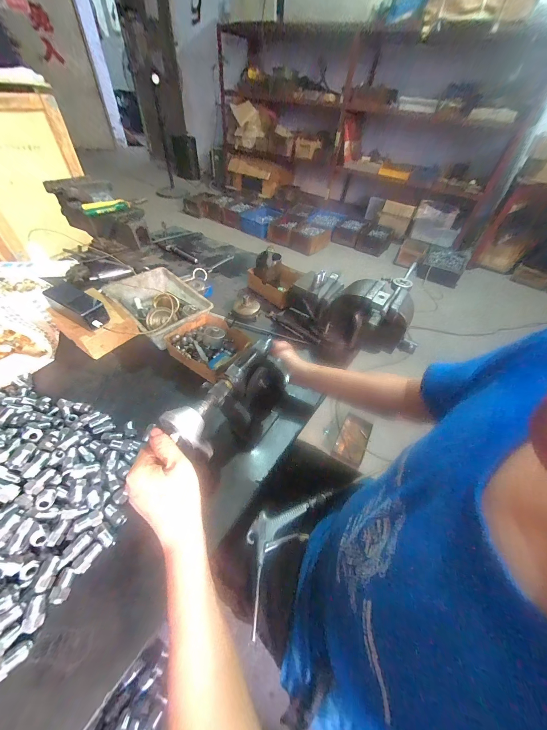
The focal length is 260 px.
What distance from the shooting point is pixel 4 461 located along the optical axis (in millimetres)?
341

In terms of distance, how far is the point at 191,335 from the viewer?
619 millimetres

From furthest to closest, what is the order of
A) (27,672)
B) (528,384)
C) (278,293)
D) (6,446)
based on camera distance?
(278,293) > (6,446) > (27,672) > (528,384)

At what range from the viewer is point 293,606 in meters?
0.407

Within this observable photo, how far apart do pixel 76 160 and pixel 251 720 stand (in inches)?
93.82

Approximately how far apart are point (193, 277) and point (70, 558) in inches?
27.66

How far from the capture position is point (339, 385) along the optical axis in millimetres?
494

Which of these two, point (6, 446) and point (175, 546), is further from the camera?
point (6, 446)

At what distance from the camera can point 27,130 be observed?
1344 mm

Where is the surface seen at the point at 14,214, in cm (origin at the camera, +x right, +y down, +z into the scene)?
(-145.4, -84.5, 143.7)

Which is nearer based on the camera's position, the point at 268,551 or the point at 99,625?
the point at 99,625

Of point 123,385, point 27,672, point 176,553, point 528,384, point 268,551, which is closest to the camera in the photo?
point 528,384

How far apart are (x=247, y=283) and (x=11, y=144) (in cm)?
163.4

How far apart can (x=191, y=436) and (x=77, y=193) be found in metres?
0.938

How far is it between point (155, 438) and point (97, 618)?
24.5 centimetres

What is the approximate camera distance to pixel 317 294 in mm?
642

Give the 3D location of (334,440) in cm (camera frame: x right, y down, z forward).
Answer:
(27.9, 34.8, 117.6)

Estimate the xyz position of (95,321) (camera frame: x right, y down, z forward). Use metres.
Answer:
(-0.384, -0.094, 0.553)

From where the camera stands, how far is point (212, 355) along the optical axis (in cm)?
60.0

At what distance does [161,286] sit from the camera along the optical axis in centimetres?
77.9

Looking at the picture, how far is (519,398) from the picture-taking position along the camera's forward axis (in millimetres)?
211

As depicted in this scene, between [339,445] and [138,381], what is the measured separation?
2.986 ft

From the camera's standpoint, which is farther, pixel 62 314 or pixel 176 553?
pixel 62 314
